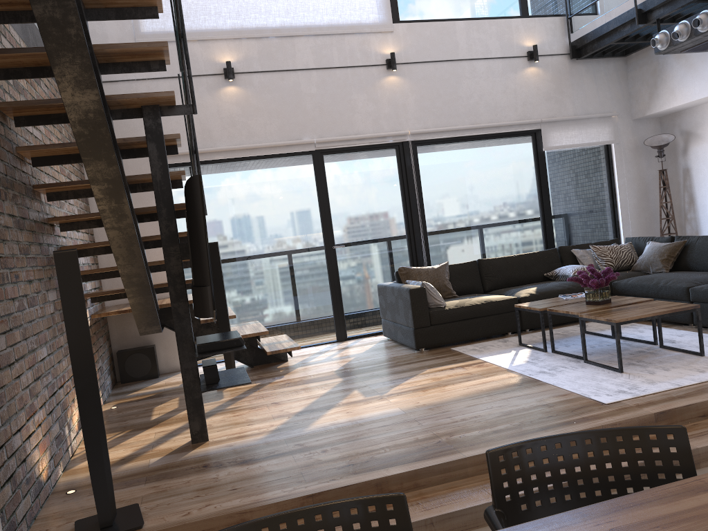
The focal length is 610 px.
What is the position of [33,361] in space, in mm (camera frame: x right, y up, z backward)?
(-1663, -448, -3181)

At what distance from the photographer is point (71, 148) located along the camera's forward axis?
3.57 meters

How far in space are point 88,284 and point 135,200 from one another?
114cm

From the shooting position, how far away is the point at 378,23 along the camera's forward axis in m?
6.51

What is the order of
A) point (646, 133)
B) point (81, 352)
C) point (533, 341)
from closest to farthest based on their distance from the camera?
1. point (81, 352)
2. point (533, 341)
3. point (646, 133)

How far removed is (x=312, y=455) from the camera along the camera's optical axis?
320cm

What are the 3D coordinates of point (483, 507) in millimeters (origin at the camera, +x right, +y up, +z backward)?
(555, -997, -2626)

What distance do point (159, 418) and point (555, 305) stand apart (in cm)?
310

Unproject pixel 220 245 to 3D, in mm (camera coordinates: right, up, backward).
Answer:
(-1353, 303, -6235)

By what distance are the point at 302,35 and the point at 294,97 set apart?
647mm

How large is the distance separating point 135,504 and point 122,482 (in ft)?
1.35

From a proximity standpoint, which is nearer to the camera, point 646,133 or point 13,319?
point 13,319

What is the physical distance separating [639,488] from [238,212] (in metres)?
5.30

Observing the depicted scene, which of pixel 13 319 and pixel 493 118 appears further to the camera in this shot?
pixel 493 118

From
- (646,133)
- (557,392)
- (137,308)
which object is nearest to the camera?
(557,392)

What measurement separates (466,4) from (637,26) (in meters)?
1.81

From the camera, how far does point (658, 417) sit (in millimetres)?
3178

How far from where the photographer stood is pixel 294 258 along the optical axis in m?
6.43

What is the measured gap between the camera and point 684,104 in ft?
21.7

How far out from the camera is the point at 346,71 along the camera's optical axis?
6.45 meters

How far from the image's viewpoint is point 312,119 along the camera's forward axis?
637cm

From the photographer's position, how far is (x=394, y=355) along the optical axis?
547 cm

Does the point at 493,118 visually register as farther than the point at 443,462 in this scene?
Yes
